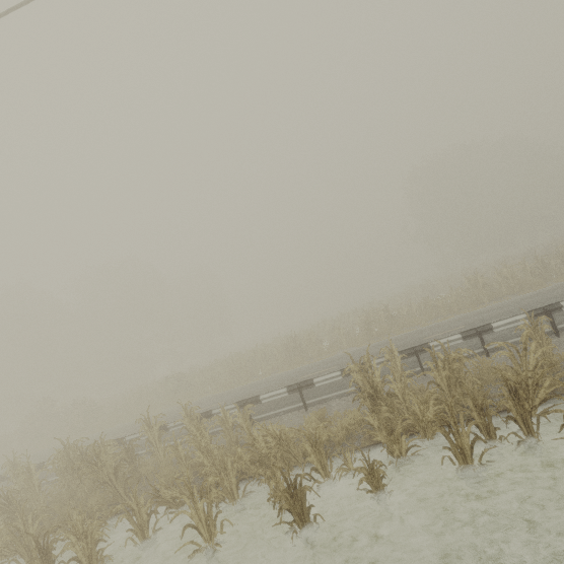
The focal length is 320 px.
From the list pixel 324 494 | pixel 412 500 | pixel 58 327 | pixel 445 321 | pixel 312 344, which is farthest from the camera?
pixel 58 327

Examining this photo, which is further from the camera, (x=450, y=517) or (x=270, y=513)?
(x=270, y=513)

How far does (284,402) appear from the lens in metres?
12.3

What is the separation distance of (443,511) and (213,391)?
719 inches

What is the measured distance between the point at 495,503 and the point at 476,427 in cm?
184

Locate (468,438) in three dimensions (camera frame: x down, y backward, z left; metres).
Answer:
(2.79, -5.47, -3.30)

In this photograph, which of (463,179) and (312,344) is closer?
(312,344)

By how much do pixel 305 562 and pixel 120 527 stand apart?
5769 millimetres

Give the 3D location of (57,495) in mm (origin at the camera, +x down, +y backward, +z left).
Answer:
(6993, -10582, 7293)

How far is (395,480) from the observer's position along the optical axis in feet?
21.8

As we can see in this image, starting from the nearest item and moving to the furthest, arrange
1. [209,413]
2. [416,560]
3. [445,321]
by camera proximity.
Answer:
[416,560] → [209,413] → [445,321]

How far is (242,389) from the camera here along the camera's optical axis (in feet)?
58.5

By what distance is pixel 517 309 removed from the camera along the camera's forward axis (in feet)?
42.6

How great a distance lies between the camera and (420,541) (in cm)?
496

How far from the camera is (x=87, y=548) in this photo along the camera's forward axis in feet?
21.5

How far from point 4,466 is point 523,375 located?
1702 cm

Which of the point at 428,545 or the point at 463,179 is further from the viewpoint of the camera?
the point at 463,179

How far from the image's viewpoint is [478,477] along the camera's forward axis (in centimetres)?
543

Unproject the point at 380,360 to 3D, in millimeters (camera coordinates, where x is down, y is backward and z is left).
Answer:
(2660, -10566, -3309)

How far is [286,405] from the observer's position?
466 inches
